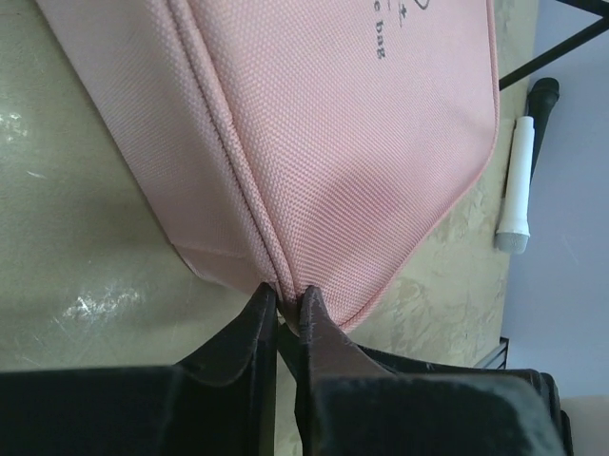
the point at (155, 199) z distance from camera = 7 inches.
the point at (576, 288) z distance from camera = 26 inches.
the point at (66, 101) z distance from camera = 6 inches.
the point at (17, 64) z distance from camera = 5 inches.
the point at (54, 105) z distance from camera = 6 inches.
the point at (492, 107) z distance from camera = 9 inches.
